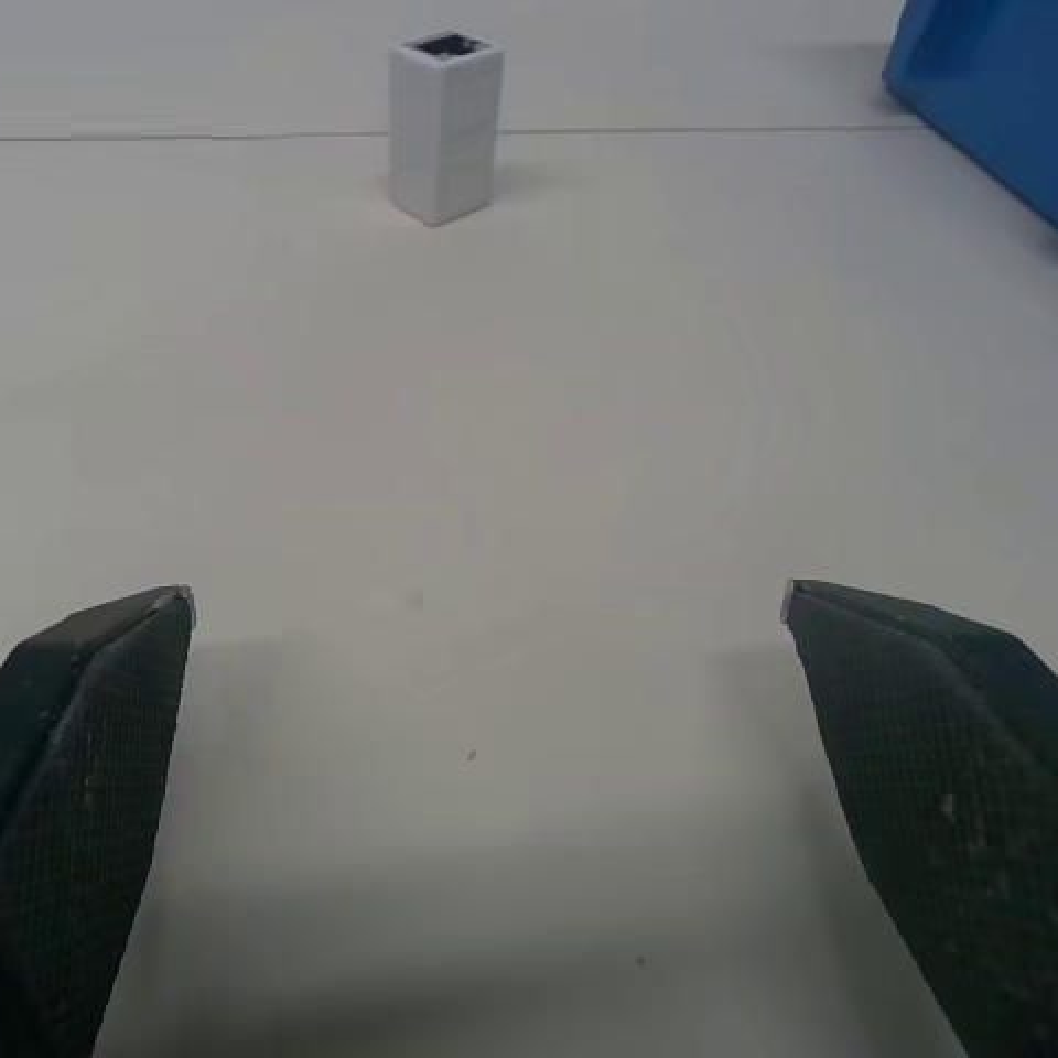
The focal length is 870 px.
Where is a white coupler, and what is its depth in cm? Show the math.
Pixel: (448, 126)
Edges: (389, 128), (499, 128)
Span in the image = 499 − 389 = 110 px
Actual span ≈ 2.4 cm
Depth = focal length × actual span ÷ span in the image = 870 × 2.4 ÷ 110 = 19.0 cm
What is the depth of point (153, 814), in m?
0.08
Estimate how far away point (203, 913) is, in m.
0.09
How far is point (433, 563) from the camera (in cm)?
12.5
